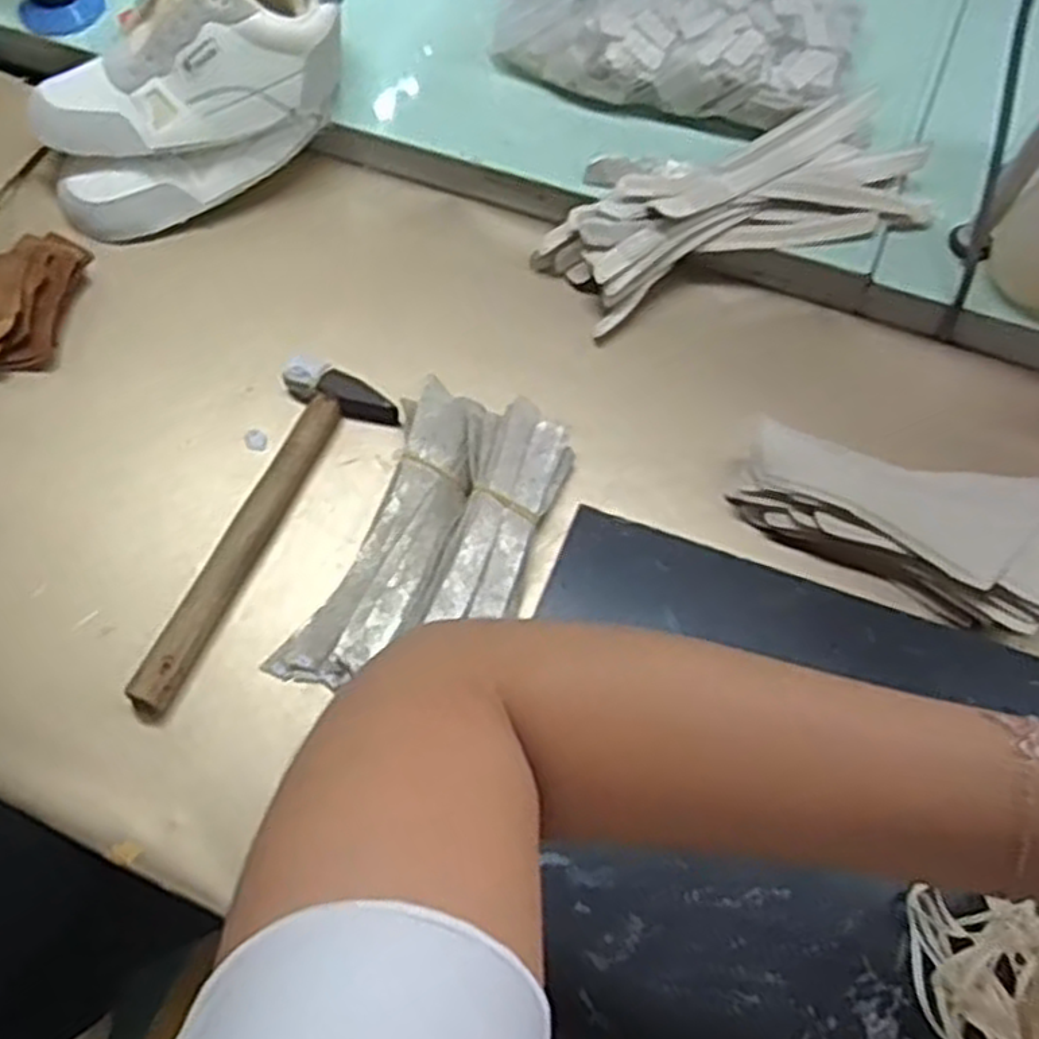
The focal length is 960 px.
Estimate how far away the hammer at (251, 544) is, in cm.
60.7
